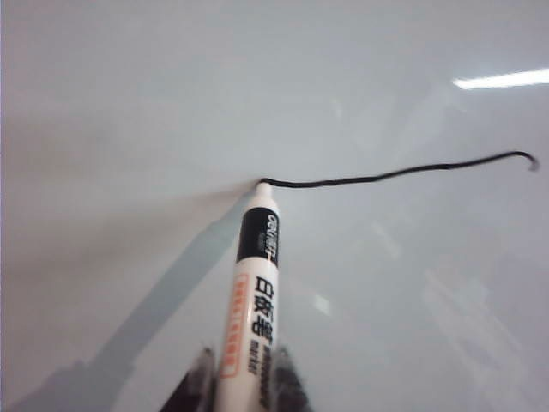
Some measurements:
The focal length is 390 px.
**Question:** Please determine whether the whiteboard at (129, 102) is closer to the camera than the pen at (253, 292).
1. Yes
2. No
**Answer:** 2

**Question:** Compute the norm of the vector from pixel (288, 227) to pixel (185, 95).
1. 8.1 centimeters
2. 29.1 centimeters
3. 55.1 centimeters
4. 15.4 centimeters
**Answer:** 1

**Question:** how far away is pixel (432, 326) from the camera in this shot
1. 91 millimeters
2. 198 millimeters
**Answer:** 2

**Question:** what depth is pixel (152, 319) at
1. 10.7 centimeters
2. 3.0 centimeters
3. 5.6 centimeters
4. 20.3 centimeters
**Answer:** 4

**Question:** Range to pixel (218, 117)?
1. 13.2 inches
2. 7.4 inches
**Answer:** 2

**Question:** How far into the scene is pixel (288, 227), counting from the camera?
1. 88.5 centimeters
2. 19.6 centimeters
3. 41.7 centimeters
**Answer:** 2

